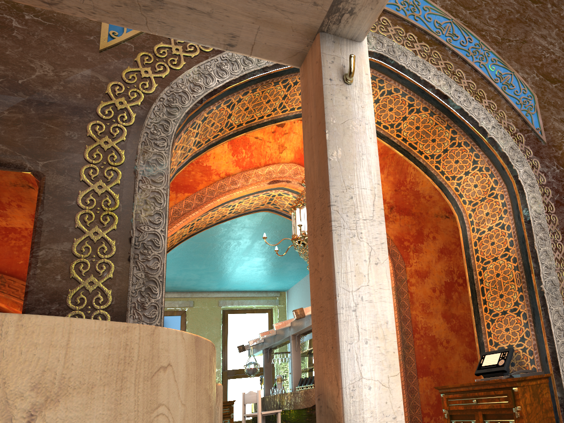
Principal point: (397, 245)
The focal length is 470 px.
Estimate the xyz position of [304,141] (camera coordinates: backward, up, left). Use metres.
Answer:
(-1.94, 0.43, 0.38)

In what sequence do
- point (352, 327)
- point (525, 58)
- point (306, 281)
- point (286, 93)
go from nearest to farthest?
point (352, 327)
point (286, 93)
point (525, 58)
point (306, 281)

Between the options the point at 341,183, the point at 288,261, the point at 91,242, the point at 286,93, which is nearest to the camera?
the point at 341,183

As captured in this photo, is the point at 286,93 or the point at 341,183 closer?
the point at 341,183

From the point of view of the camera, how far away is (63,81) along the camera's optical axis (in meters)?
3.37

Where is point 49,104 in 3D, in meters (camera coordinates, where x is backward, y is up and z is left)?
(-3.28, 0.98, 2.43)

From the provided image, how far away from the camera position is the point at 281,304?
48.8ft

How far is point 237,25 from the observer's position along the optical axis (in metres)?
1.79

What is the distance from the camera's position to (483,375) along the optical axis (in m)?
5.28

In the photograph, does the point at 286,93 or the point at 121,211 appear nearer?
the point at 121,211

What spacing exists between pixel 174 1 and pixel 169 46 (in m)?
2.55

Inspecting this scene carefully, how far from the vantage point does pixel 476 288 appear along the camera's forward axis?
19.3ft

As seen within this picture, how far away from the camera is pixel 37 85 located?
3.28 metres

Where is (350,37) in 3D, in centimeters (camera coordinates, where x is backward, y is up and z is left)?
(-191, 85, 20)

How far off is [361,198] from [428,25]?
4440mm

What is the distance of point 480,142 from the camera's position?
5.41 meters

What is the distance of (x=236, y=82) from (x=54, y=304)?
2204 millimetres

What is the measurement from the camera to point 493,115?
5.53 m

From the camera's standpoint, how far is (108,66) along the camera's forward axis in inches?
140

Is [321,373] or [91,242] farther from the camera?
[91,242]

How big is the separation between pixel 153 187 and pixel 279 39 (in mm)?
1958

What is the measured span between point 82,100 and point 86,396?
3778mm

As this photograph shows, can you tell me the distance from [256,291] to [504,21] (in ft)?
36.0
